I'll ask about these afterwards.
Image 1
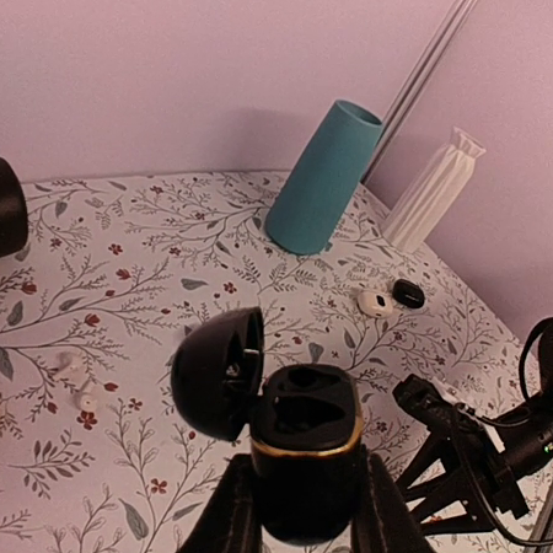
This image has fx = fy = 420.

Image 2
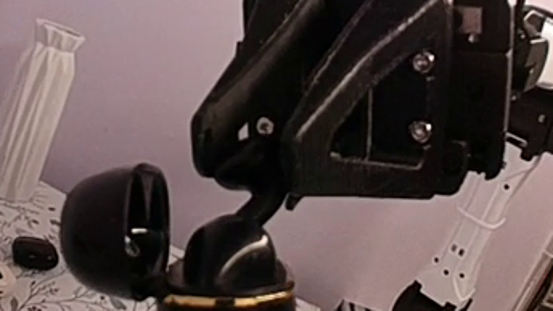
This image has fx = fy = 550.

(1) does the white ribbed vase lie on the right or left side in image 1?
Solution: Right.
